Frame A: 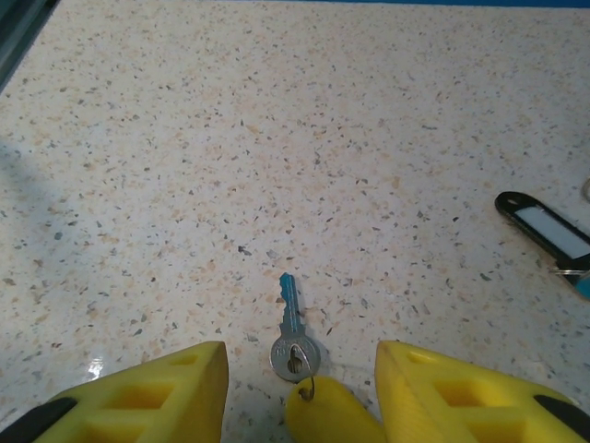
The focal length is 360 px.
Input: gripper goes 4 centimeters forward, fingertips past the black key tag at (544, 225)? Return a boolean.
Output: false
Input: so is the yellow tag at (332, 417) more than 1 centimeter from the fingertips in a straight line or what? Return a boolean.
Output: true
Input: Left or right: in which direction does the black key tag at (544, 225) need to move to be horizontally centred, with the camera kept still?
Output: left
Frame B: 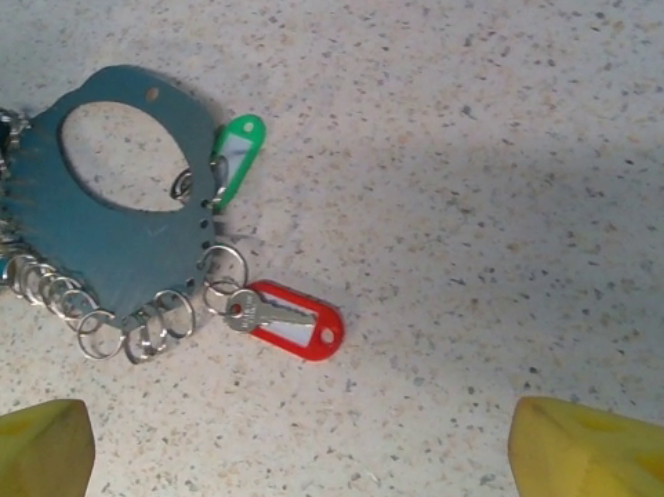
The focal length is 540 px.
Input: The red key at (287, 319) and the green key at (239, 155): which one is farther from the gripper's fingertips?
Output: green key
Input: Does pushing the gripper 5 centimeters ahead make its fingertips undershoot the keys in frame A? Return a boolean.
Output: false
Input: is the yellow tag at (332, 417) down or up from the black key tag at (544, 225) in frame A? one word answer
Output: down
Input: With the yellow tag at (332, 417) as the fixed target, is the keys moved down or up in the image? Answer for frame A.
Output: down
